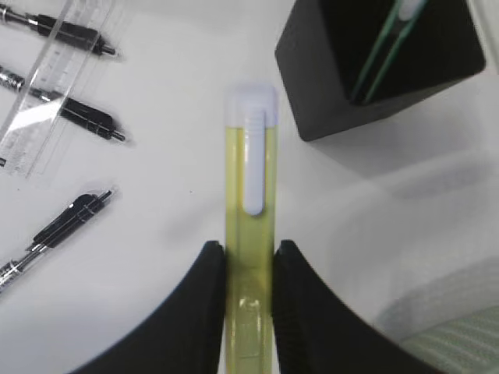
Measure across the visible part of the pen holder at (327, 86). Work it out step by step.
Actual size ~ 12.0 cm
Edges: (282, 77), (471, 18)
Size in the image = sqrt((471 - 282)**2 + (77 - 18)**2) = 198 px
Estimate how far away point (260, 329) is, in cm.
11.3
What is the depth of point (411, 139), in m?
0.289
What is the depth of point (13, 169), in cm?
26.1
